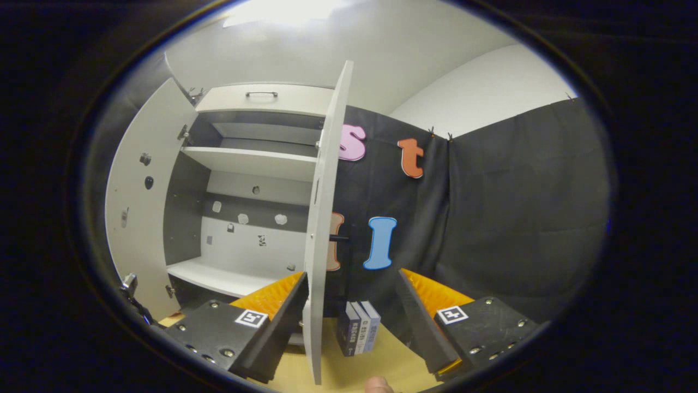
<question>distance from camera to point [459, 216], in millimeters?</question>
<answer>778 millimeters</answer>
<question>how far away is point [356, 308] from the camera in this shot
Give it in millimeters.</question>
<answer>541 millimeters</answer>
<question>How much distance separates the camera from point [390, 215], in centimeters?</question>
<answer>85.1 centimeters</answer>
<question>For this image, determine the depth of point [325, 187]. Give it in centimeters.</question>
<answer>19.6 centimeters</answer>
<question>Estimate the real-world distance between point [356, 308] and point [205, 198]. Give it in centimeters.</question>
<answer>79.8 centimeters</answer>
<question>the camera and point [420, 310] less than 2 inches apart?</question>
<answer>Nope</answer>
